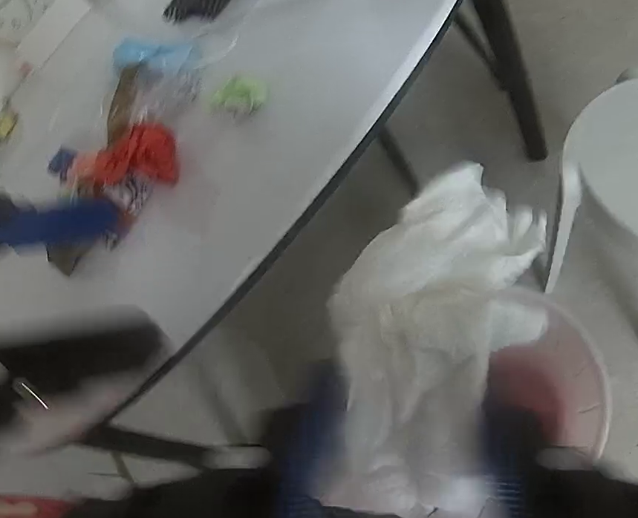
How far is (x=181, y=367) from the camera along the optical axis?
126.0cm

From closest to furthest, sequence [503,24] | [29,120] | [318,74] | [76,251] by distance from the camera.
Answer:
[318,74] < [76,251] < [503,24] < [29,120]

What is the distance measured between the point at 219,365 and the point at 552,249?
0.882 meters

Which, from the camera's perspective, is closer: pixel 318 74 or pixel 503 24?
pixel 318 74

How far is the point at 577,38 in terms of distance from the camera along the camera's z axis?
3.495ft

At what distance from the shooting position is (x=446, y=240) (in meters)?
0.122

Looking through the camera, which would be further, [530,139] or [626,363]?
[530,139]

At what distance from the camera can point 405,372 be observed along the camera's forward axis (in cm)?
11.4

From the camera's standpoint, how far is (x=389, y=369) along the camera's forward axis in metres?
0.117

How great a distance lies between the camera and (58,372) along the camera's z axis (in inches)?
3.80

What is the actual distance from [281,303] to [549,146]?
78.0cm

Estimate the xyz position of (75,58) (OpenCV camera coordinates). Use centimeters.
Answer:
(-46.1, -35.4, 69.3)

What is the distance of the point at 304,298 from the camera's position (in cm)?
114.2

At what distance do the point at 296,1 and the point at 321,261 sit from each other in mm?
814

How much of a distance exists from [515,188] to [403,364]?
0.999 m

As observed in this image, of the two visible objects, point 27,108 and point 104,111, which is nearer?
point 104,111

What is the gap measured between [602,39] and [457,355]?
136.6 cm

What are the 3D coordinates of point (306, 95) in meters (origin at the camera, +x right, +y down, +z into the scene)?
(-0.012, -0.117, 0.315)

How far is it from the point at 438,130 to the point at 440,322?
3.749 ft

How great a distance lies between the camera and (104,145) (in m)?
0.453

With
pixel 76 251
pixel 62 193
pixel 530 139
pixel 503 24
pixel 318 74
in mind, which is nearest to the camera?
pixel 318 74

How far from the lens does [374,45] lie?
0.304 m

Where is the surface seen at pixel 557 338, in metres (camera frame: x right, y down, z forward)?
(0.244, 0.084, 0.422)
